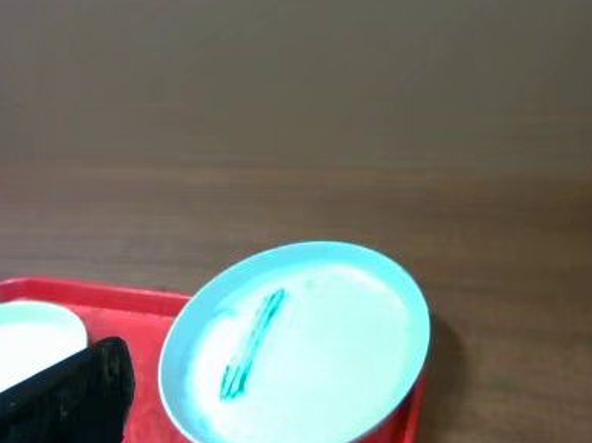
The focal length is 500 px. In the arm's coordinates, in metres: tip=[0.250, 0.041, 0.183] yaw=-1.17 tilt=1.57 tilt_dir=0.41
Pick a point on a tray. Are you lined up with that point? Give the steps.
Tray: pixel (128, 313)
Going straight down, the gripper lands: below the picture
Gap right in the picture: about -0.220 m
Gap up in the picture: about 0.258 m
Picture right, in the arm's axes = (cos(yaw), sin(yaw)) = (cos(-1.17), sin(-1.17)) = (0.390, -0.921)
Picture up, in the arm's axes = (-sin(yaw), cos(yaw)) = (0.921, 0.390)
Move = gap right * picture right + gap up * picture up = -0.220 * (0.390, -0.921) + 0.258 * (0.921, 0.390) = (0.152, 0.303) m
New position = tip + move = (0.250, 0.041) + (0.152, 0.303) = (0.402, 0.344) m
Length of the move = sqrt(0.152^2 + 0.303^2) = 0.339 m
Lined up (within 0.02 m)? 0.339 >= 0.02, so no
